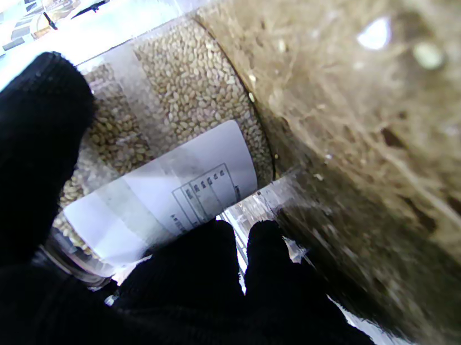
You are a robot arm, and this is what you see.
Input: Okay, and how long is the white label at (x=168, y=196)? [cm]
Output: 6.0
